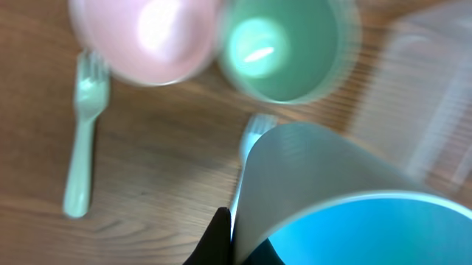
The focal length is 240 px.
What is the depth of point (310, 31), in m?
0.212
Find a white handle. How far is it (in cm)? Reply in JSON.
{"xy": [77, 188], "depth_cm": 22.4}
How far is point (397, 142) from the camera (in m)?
0.261
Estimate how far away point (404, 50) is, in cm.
23.3
